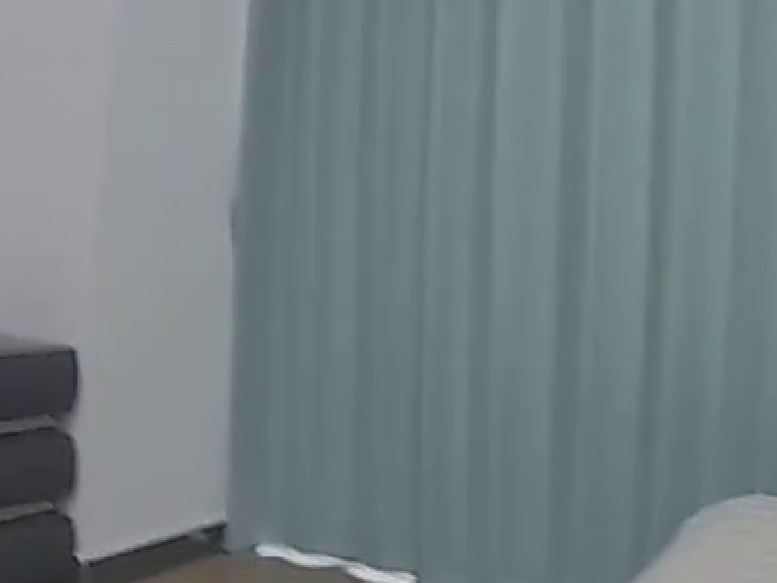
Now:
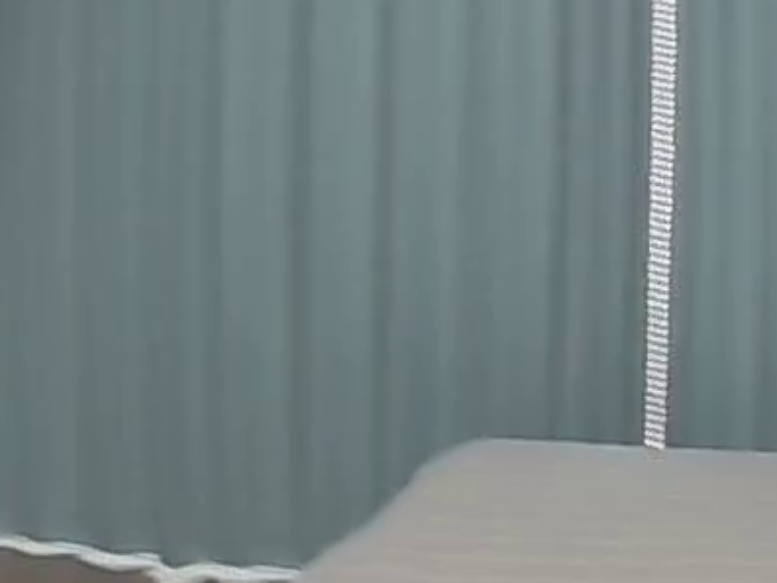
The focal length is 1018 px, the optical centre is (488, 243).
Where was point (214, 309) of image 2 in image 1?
[484, 342]
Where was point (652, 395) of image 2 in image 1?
out of view
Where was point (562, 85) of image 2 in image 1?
out of view
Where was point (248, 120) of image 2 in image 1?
[523, 157]
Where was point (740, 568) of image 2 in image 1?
out of view
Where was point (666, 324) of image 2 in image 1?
out of view
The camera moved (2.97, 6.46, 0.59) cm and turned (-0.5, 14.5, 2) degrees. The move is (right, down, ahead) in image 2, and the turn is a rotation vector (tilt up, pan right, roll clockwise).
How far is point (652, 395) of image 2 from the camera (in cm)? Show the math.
Same point in image 1: out of view, so can't triangulate
Depth ≈ 200.7 cm
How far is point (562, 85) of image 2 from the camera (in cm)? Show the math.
Same point in image 1: out of view, so can't triangulate
Depth ≈ 203.9 cm
